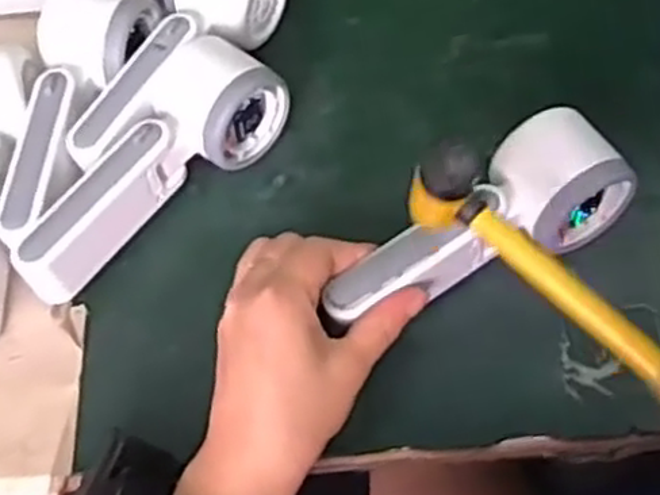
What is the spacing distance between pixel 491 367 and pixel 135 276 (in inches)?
7.51

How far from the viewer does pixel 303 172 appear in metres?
0.51

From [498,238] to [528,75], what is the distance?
18.1 cm

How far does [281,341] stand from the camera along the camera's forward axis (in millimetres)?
387

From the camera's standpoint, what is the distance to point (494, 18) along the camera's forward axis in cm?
56.6

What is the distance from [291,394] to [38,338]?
0.511 feet

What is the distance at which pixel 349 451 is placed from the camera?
42.6cm

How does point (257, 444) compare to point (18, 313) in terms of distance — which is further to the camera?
point (18, 313)

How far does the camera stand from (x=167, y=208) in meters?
0.50

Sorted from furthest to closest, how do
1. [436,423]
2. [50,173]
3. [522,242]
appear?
[50,173]
[436,423]
[522,242]

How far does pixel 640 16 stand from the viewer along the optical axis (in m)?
0.56

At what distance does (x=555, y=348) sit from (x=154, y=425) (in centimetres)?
20.1

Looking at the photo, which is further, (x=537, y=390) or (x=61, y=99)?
(x=61, y=99)

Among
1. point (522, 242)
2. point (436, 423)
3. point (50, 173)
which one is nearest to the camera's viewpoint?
point (522, 242)

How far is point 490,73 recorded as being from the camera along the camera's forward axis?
20.67 inches

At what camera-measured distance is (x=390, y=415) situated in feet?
1.42

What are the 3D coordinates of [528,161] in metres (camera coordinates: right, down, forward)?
(0.099, -0.043, 0.448)

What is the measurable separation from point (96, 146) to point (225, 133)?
0.07 m

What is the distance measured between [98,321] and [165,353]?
40 mm

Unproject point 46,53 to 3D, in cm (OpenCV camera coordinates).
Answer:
(-15.8, -10.9, 51.3)

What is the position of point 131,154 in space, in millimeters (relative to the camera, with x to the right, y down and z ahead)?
(-101, -47, 465)

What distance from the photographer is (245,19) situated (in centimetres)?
52.4
